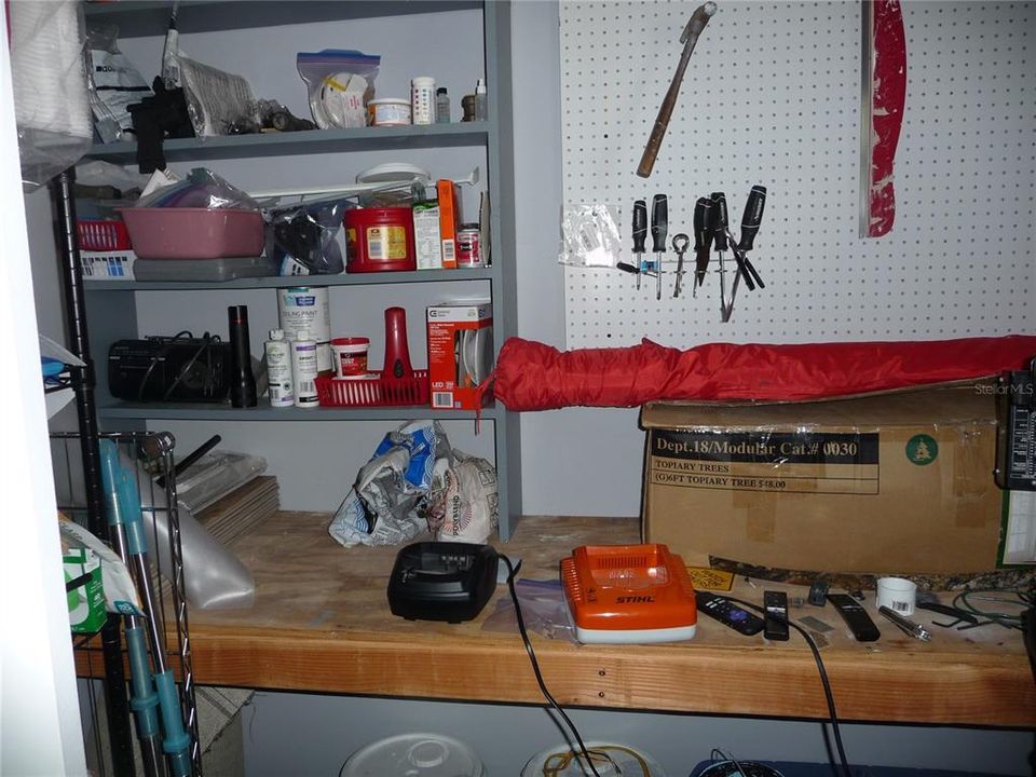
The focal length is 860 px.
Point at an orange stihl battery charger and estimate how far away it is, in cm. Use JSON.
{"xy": [629, 594], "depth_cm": 132.2}
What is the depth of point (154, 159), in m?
1.617
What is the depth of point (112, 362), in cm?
174.8
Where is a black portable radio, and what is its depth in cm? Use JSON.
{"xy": [169, 369], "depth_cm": 171.0}
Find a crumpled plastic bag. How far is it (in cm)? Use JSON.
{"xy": [393, 488], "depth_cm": 167.8}
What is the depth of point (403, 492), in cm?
168.0
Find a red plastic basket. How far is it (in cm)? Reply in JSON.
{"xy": [373, 391], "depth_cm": 167.7}
